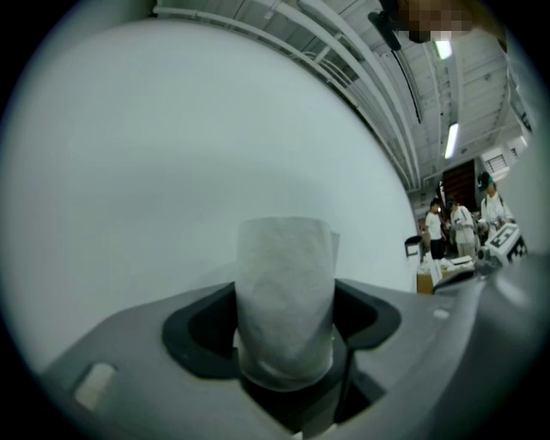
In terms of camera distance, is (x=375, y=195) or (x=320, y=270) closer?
(x=320, y=270)

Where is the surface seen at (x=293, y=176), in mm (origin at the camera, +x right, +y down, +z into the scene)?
(27, -80, 237)

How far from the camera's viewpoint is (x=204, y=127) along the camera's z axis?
0.159 meters

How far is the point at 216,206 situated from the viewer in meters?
0.147

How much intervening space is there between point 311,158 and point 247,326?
0.328 m

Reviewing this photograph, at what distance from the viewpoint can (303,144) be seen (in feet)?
0.956

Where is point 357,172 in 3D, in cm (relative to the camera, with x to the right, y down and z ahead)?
(32.3, -19.0, 46.6)

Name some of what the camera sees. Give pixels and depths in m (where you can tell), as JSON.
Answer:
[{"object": "roll", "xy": [285, 296], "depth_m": 0.076}, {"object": "distance", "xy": [451, 228]}]

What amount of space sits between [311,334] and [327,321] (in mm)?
17

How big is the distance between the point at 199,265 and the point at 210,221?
1.96 inches

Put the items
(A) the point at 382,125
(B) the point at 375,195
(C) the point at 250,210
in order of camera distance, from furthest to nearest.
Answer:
(A) the point at 382,125 → (B) the point at 375,195 → (C) the point at 250,210

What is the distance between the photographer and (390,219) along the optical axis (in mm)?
618

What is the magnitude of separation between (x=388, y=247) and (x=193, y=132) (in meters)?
0.778

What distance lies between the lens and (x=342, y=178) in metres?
0.364

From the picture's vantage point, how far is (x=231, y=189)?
0.163 meters

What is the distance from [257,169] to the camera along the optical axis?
0.194 m

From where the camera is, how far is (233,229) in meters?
0.152

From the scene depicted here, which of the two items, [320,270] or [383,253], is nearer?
[320,270]
